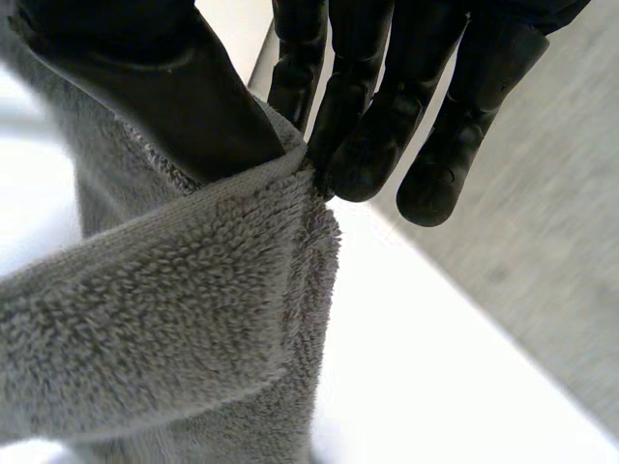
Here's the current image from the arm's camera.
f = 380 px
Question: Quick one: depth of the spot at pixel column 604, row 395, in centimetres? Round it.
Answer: 56 centimetres.

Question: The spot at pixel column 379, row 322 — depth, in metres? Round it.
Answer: 0.52 metres.

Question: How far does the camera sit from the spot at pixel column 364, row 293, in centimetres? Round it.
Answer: 55 centimetres.

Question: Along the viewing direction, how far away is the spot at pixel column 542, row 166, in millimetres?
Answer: 586 millimetres.

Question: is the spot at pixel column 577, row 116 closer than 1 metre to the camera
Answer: Yes.

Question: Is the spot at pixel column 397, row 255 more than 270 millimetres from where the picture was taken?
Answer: Yes.

